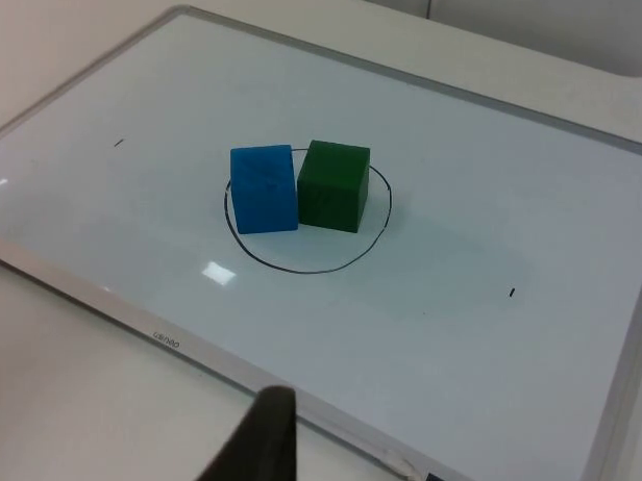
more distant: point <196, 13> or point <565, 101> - Point <196, 13>
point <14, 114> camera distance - 0.631 m
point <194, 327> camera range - 0.455 m
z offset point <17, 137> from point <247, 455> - 0.515 m
